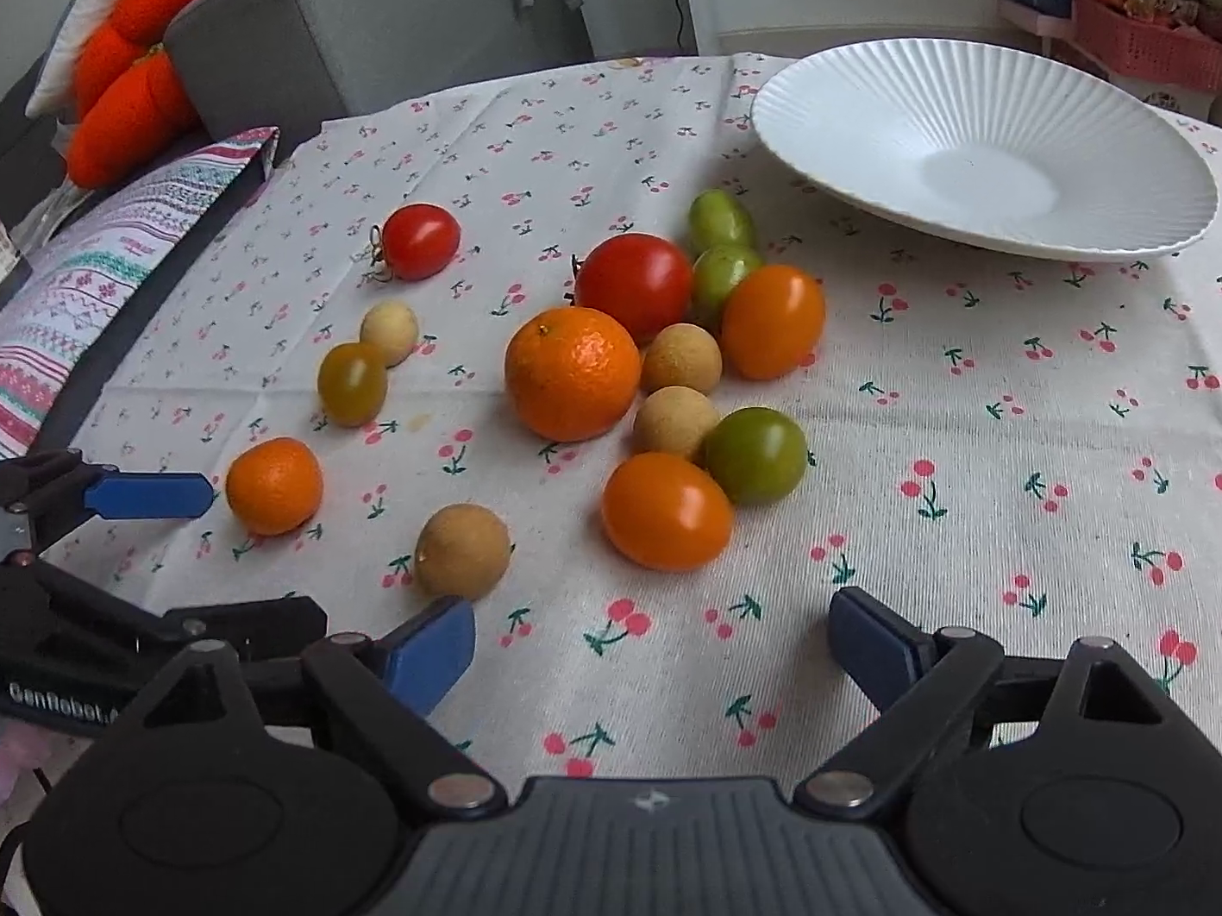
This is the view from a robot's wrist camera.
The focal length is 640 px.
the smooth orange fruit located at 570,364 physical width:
4.1 cm
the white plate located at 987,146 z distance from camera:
26.1 cm
